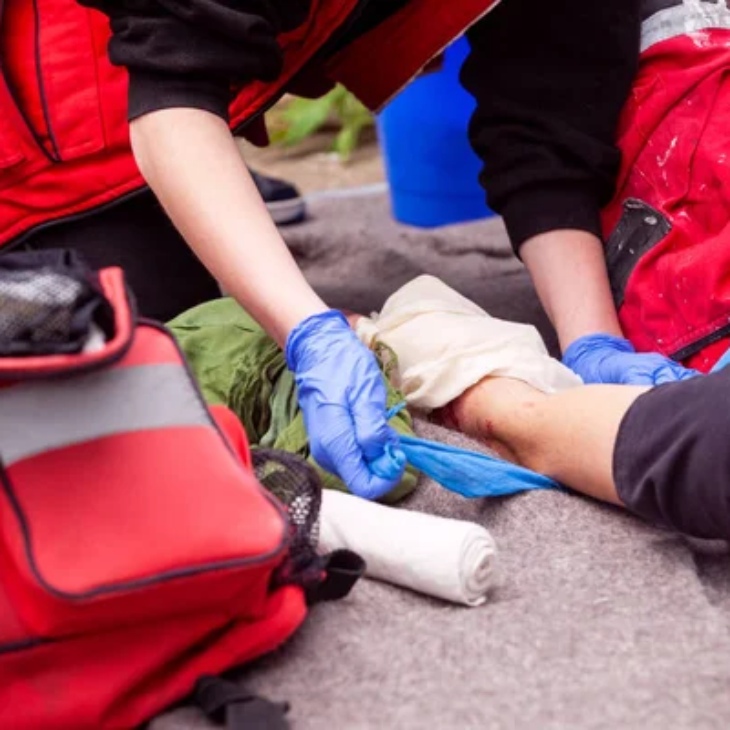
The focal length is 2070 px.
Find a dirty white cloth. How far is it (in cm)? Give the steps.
Location: (457, 345)
Endpoints: (360, 320), (581, 380)
Size in pixels = √((581 - 360)² + (380 - 320)²) = 229 px
Actual size ≈ 19.4 cm
Depth = focal length · actual size / size in pixels = 2070 · 19.4 / 229 = 175.4 cm
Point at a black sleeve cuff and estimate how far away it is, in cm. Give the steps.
Location: (176, 93)
Endpoints: (130, 92), (229, 97)
Size in pixels = √((229 - 130)² + (97 - 92)²) = 99 px
Actual size ≈ 8.3 cm
Depth = focal length · actual size / size in pixels = 2070 · 8.3 / 99 = 173.5 cm
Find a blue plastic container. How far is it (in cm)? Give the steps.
Location: (433, 148)
Endpoints: (433, 227), (446, 52)
Size in pixels = √((446 - 433)² + (227 - 52)²) = 175 px
Actual size ≈ 21.3 cm
Depth = focal length · actual size / size in pixels = 2070 · 21.3 / 175 = 251.9 cm
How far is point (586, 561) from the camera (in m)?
1.53
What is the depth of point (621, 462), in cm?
155.3
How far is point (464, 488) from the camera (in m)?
1.63
